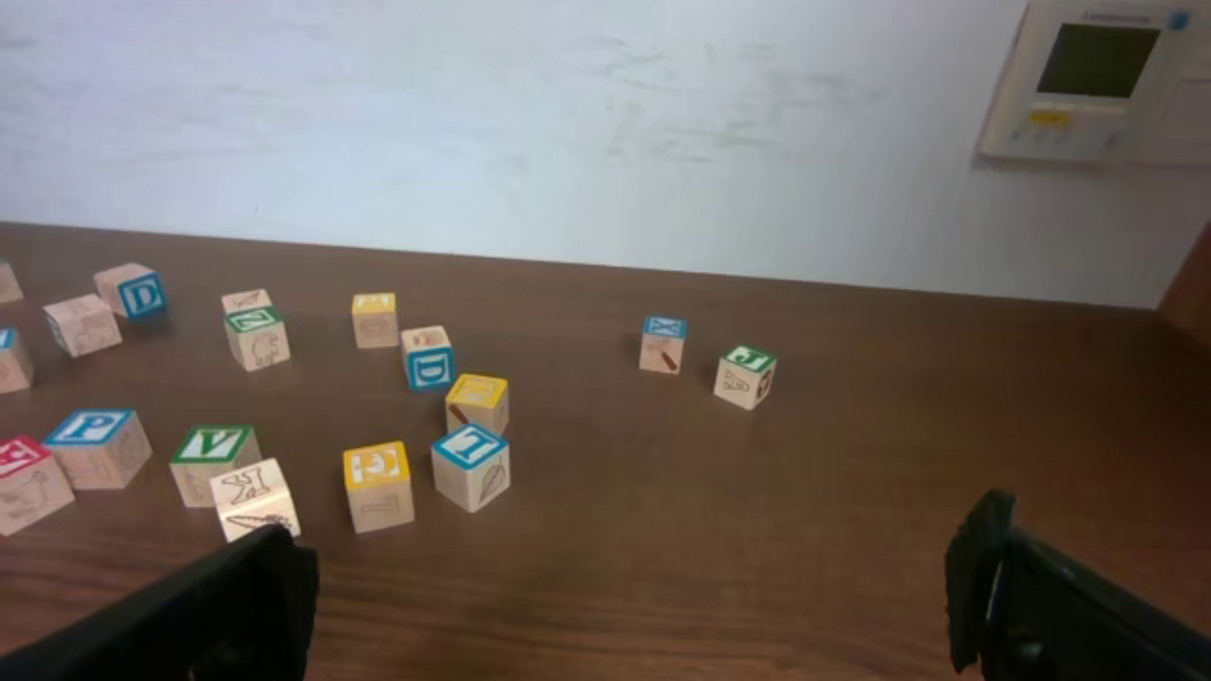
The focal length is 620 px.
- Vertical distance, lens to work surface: 25 cm.
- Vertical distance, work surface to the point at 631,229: 4 cm.
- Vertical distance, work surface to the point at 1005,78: 21 cm.
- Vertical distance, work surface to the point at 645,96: 17 cm.
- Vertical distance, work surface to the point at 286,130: 11 cm.
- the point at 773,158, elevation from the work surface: 12 cm.
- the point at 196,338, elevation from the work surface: 0 cm.
